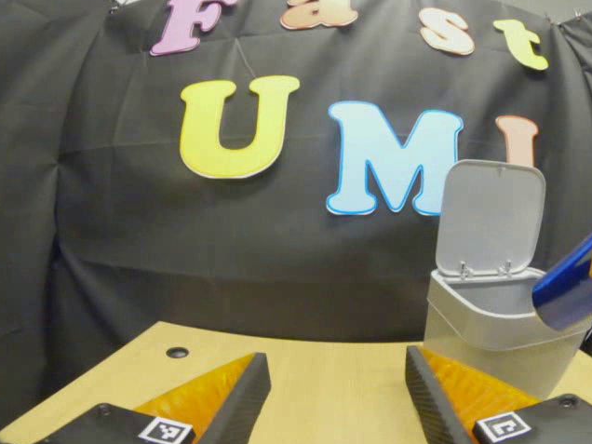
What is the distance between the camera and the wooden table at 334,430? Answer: 41.5 cm
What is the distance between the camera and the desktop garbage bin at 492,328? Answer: 26.9 cm
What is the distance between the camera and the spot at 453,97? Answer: 77.4 cm
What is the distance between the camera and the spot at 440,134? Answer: 75.3 cm
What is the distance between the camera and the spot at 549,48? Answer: 70.2 cm
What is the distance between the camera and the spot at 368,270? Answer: 77.8 cm
